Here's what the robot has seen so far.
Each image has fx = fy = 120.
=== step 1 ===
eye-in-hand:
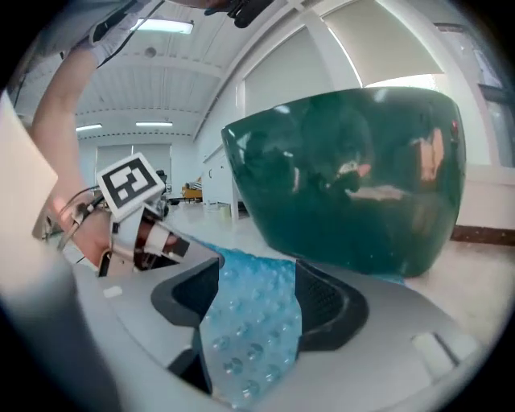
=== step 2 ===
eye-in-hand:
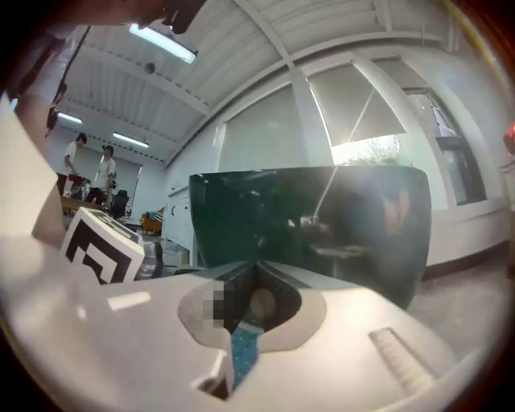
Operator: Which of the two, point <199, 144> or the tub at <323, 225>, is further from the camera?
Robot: point <199, 144>
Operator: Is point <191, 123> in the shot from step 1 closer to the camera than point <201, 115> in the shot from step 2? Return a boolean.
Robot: false
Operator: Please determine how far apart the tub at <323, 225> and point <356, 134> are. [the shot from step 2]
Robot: 116.3 cm
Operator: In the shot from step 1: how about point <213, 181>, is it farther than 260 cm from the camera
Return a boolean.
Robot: false
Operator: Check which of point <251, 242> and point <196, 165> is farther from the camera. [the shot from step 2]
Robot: point <196, 165>
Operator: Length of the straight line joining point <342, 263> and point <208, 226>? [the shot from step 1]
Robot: 108.0 cm
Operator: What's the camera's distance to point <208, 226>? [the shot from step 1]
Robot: 110.4 cm
